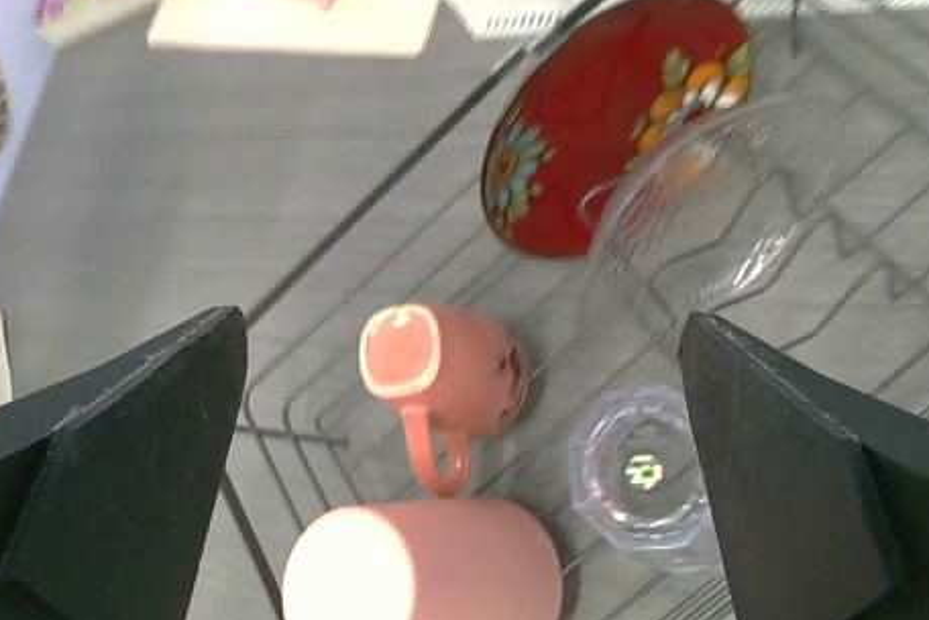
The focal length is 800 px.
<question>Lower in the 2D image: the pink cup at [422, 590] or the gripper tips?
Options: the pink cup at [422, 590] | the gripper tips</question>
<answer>the pink cup at [422, 590]</answer>
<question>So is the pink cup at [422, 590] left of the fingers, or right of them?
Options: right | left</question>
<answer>left</answer>
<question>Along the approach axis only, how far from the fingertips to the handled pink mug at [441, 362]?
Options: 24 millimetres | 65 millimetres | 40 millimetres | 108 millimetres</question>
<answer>108 millimetres</answer>
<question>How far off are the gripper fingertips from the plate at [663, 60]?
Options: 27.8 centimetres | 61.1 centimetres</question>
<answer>27.8 centimetres</answer>
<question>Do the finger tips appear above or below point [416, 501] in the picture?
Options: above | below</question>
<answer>above</answer>
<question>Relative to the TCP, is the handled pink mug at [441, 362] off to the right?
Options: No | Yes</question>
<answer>No</answer>
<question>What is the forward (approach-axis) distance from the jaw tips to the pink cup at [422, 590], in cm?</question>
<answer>0.7 centimetres.</answer>
